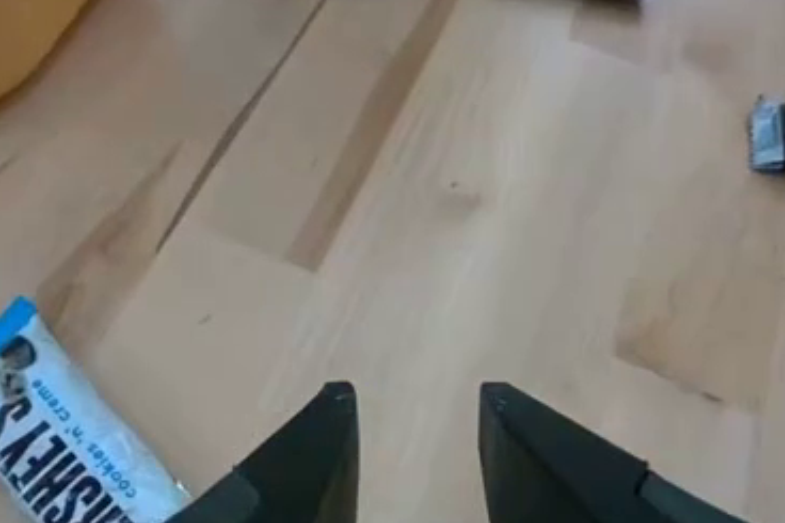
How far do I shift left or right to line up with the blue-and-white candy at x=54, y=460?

79 millimeters to the left

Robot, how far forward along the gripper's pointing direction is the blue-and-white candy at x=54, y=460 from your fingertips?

approximately 36 millimeters

